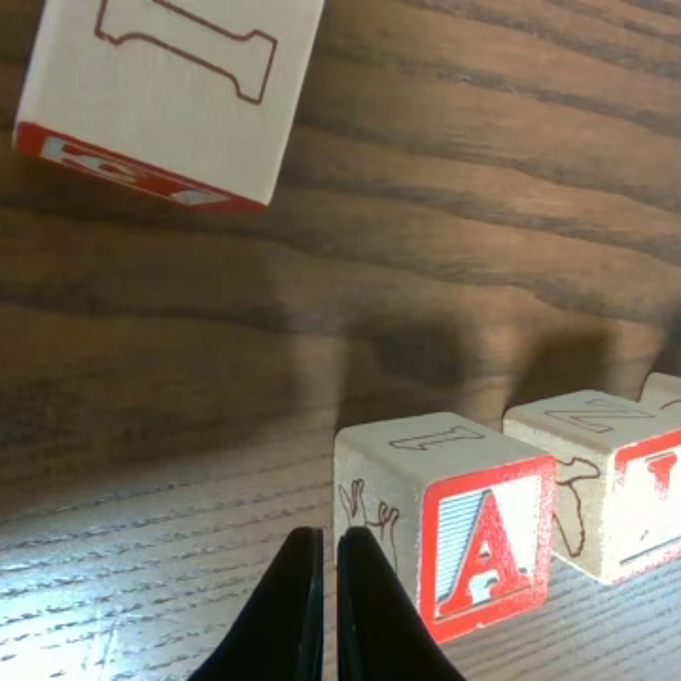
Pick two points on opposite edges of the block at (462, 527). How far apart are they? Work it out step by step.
Physical span ≈ 4.0 cm
Opposite edges: (335, 524), (548, 530)
Span in pixels = √((548 − 335)² + (530 − 524)²) = 213 px
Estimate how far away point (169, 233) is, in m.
0.101
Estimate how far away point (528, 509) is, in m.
0.107
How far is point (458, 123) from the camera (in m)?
0.124
